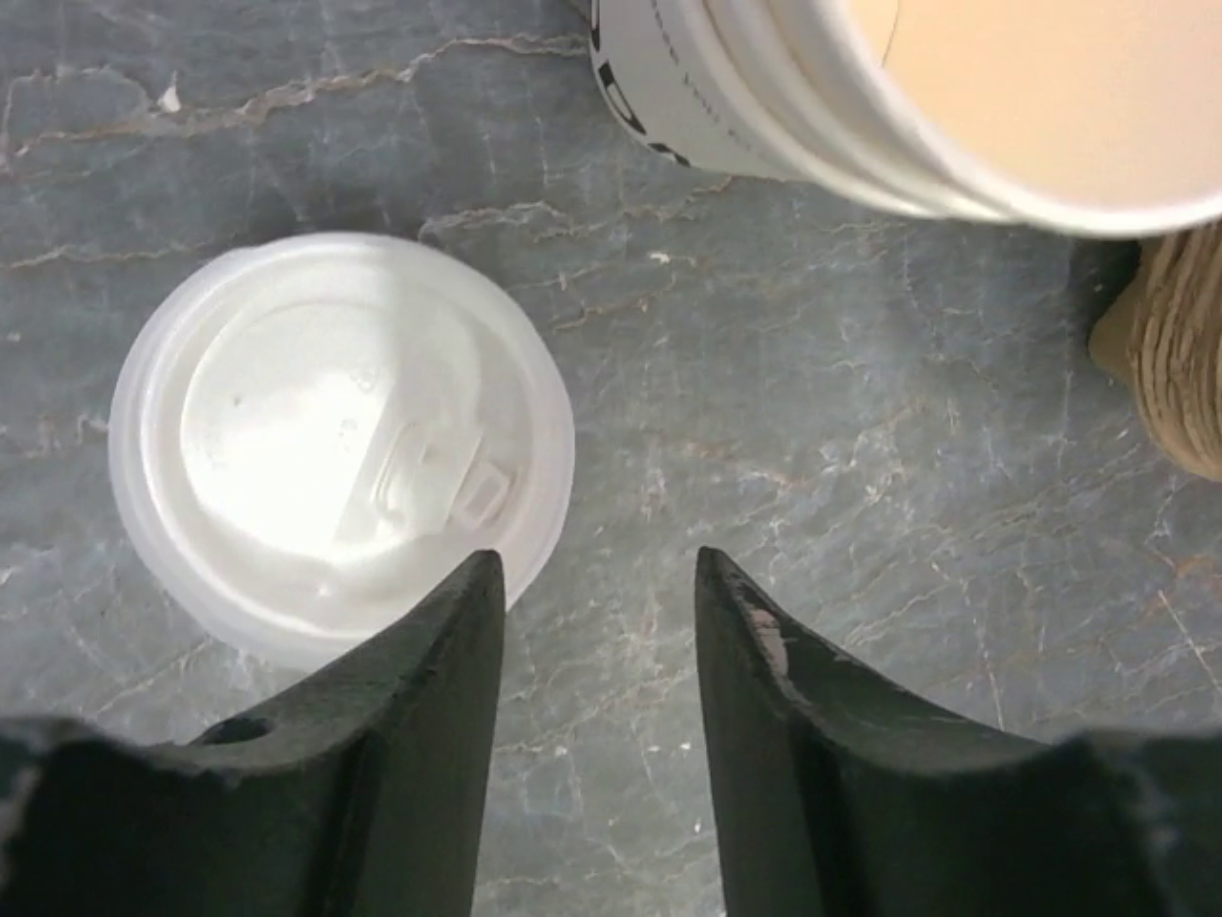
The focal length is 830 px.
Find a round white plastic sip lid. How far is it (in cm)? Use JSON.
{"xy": [342, 405], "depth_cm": 17.2}
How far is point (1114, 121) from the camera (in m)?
0.09
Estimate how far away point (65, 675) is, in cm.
21.8
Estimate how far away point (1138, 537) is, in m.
0.29
